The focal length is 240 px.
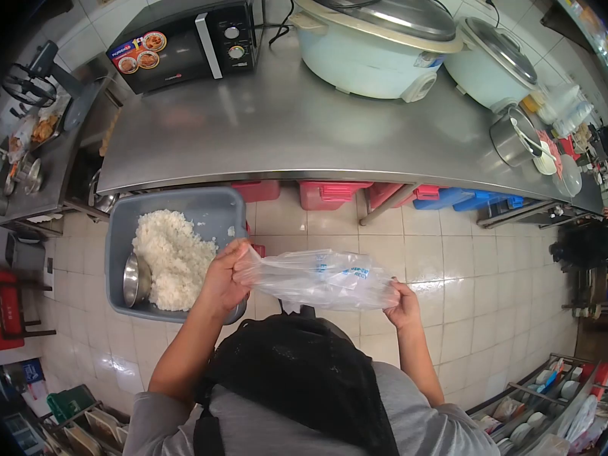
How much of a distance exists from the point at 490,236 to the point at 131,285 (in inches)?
86.13

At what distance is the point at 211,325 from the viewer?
0.311 m

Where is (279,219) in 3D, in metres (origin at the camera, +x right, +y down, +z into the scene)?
(-0.146, -0.051, 1.371)

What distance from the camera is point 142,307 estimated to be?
22.72 inches

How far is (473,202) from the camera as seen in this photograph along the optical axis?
1.312 meters

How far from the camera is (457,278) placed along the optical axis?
1325 mm

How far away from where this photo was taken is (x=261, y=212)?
4.551ft

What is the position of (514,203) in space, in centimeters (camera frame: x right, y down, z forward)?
(116.0, -15.0, 90.0)

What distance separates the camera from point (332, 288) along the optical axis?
15.41 inches

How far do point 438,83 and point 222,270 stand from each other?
87.1 cm

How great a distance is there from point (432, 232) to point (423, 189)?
0.643 meters

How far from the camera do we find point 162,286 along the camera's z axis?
0.579 metres

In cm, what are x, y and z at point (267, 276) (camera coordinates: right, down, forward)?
(-6.0, 7.8, 37.1)

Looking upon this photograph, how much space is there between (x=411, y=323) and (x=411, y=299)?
0.051m

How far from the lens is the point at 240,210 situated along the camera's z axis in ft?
1.975

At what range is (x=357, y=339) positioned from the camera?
1248 millimetres

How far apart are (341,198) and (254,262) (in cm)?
57.2
